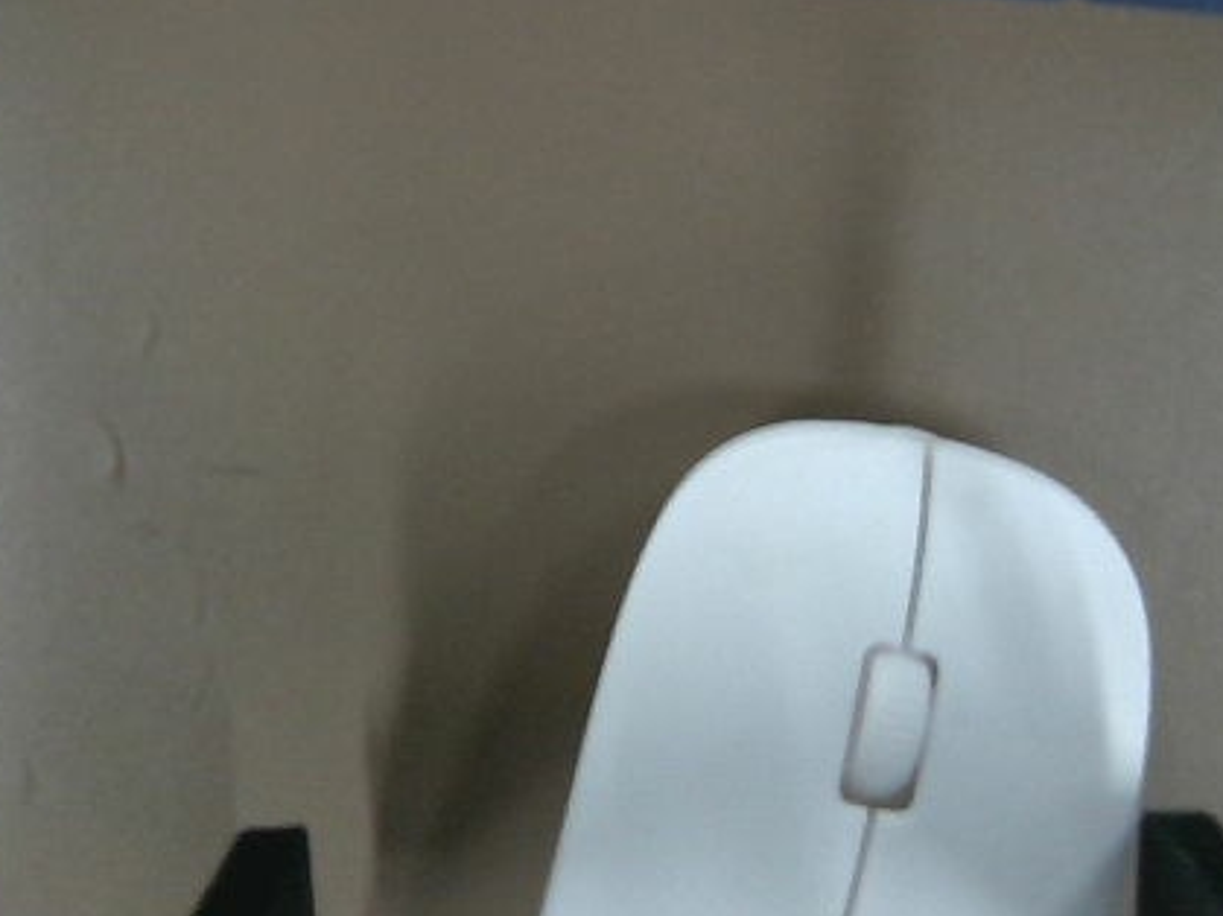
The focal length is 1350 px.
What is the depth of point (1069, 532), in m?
0.135
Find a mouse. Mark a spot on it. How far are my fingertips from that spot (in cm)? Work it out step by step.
Where the fingertips would meet: pixel (719, 859), depth ≈ 16.0 cm
Mouse: pixel (847, 841), depth ≈ 13.3 cm
Forward = object depth - fingertip depth = 13.3 - 16.0 = -2.7 cm
Right of the fingertips ≈ 1.1 cm
Down from the fingertips ≈ -1.2 cm
Straight-line distance = √(forward² + right² + down²) = √((-2.7)² + 1.1² + (-1.2)²) = 3.2 cm
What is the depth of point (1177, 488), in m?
0.151
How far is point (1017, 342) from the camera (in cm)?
14.7
